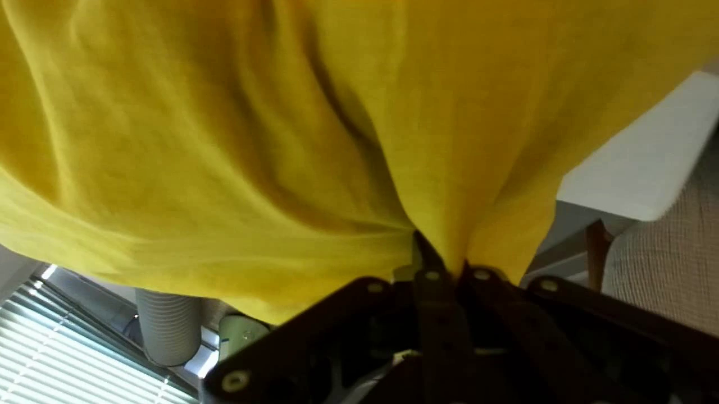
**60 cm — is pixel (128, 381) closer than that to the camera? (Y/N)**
N

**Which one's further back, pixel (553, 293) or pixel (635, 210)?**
pixel (635, 210)

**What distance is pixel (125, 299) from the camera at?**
121.4 cm

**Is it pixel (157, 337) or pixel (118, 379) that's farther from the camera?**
pixel (118, 379)

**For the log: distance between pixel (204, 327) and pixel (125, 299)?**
31.3 cm

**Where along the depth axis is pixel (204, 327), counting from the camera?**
108.6 cm

